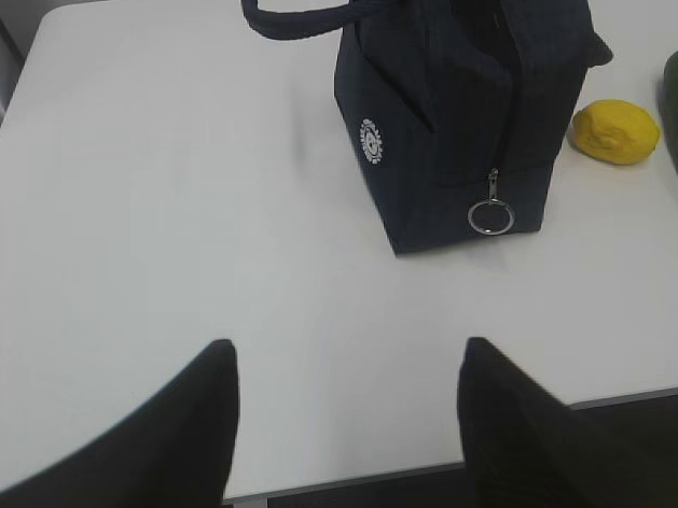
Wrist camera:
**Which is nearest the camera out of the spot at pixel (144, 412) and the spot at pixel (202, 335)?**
Out of the spot at pixel (144, 412) and the spot at pixel (202, 335), closest to the camera is the spot at pixel (144, 412).

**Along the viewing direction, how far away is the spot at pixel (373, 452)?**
The estimated depth of the spot at pixel (373, 452) from the camera is 34.1 centimeters.

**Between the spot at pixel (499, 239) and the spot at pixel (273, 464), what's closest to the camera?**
Measured from the camera, the closer of the spot at pixel (499, 239) and the spot at pixel (273, 464) is the spot at pixel (273, 464).

